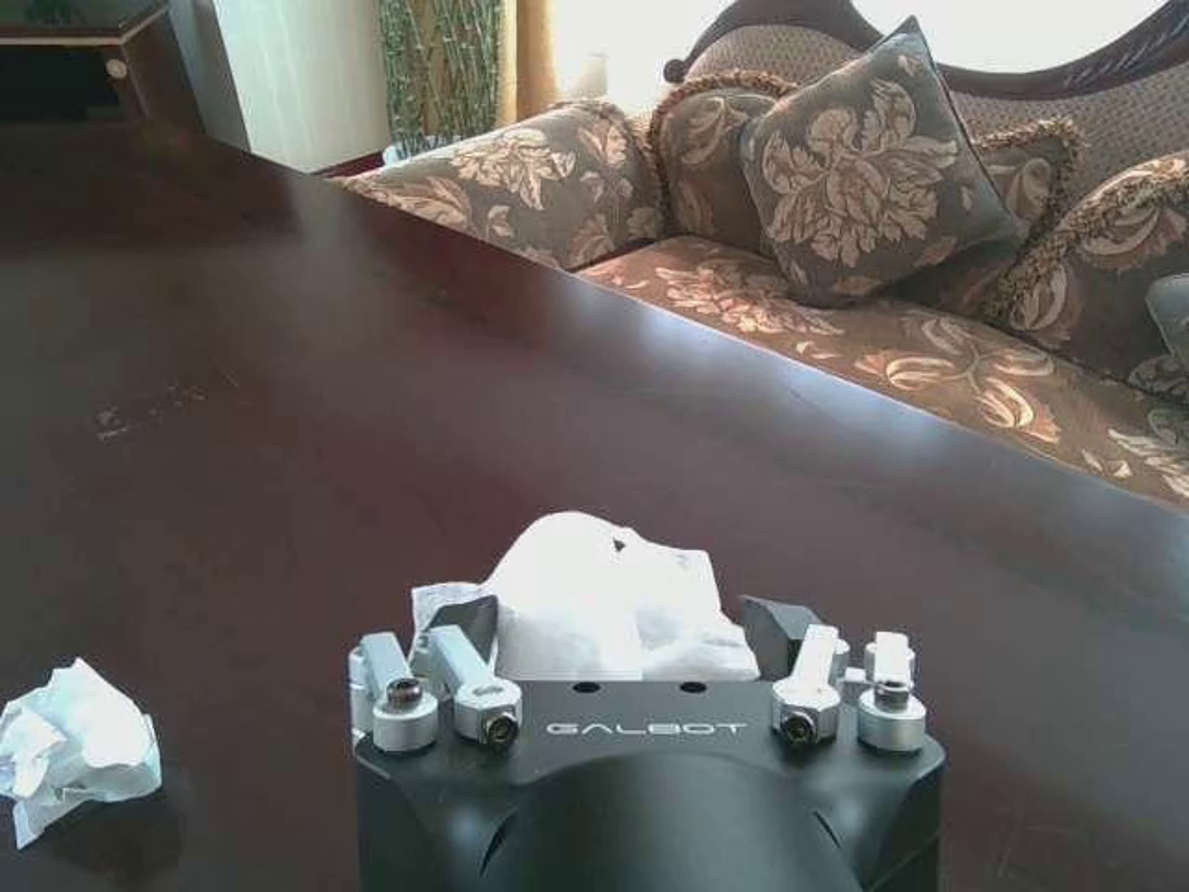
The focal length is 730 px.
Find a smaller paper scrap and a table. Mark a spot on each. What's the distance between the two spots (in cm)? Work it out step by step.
Smaller paper scrap: at (71, 740), depth ≈ 17.2 cm
Table: at (279, 370), depth ≈ 34.7 cm
Difference across the image ≈ 11.0 cm
Depth difference = 34.7 − 17.2 = 17.5 cm
Straight-line distance = √(difference across the image² + depth difference²) = √(11.0² + 17.5²) = 20.7 cm
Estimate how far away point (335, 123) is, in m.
2.534
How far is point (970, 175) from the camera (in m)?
1.065
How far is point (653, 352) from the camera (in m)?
0.368
